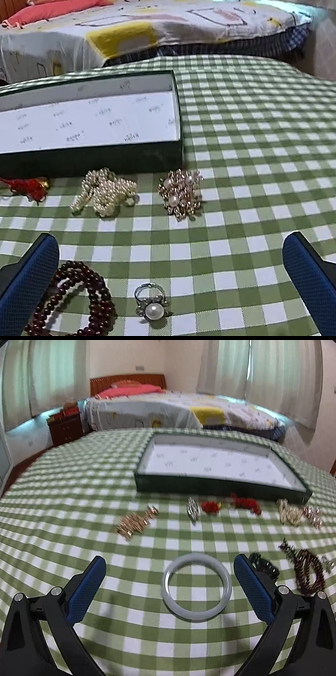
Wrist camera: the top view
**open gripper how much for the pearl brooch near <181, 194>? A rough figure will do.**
4 centimetres.

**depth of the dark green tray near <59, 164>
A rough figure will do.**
25 centimetres.

